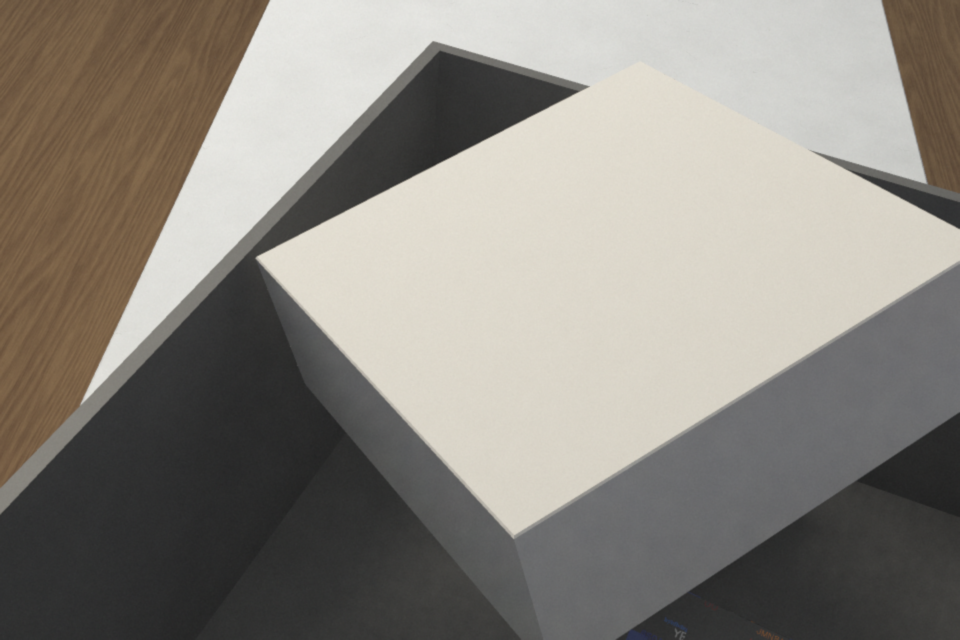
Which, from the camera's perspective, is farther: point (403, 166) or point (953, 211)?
point (403, 166)

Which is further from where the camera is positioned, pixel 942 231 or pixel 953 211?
pixel 953 211

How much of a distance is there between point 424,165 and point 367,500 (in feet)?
0.674

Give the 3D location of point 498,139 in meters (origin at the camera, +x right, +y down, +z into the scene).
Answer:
(0.009, -0.089, 0.669)

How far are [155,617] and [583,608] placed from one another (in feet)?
0.859

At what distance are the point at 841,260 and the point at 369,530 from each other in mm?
359

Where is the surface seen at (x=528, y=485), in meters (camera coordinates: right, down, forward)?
(0.017, 0.059, 0.483)

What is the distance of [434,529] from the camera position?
57.8 cm

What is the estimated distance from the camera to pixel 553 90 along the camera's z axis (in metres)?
0.773

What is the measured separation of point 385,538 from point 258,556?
74mm

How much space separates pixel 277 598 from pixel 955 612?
38.8 centimetres

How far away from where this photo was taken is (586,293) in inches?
22.08

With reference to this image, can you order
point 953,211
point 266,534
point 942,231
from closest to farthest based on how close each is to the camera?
point 942,231, point 953,211, point 266,534

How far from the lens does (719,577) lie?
2.585ft

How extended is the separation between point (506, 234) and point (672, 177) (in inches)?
3.14

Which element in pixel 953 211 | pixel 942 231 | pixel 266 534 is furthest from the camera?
pixel 266 534

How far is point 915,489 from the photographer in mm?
839

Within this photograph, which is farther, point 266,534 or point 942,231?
point 266,534

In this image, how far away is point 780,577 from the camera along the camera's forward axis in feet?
2.596

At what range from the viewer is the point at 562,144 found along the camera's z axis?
0.653m

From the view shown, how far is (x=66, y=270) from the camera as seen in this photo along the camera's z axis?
224.6 centimetres

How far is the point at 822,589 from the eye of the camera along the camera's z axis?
0.787 metres

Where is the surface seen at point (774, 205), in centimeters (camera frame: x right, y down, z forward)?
(12.6, -4.9, 58.0)
